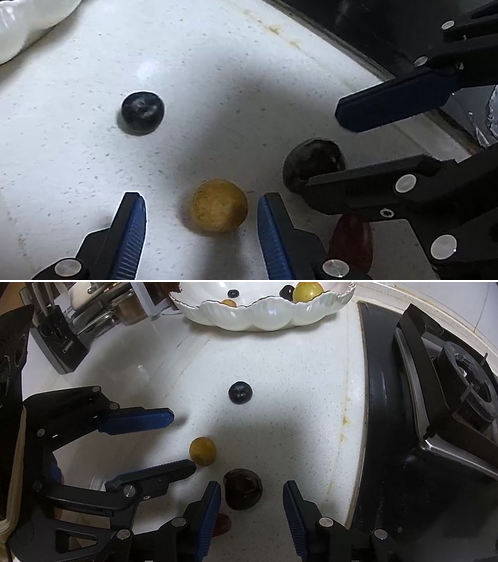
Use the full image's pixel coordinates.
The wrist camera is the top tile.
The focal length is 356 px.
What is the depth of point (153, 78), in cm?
20.2
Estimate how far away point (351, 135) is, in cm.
16.8
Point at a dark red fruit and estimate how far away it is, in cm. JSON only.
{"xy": [351, 234], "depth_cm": 12.7}
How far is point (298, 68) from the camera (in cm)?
19.7
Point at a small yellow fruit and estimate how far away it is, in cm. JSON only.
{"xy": [219, 205], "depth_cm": 13.6}
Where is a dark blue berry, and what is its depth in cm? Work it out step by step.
Position in the image: (142, 112)
Endpoints: (119, 113), (165, 113)
Span in the image = 165 − 119 = 46 px
Actual span ≈ 2.3 cm
Depth = focal length × actual span / span in the image = 356 × 2.3 / 46 = 17.8 cm
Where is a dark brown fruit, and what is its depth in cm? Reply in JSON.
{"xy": [314, 160], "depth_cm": 14.1}
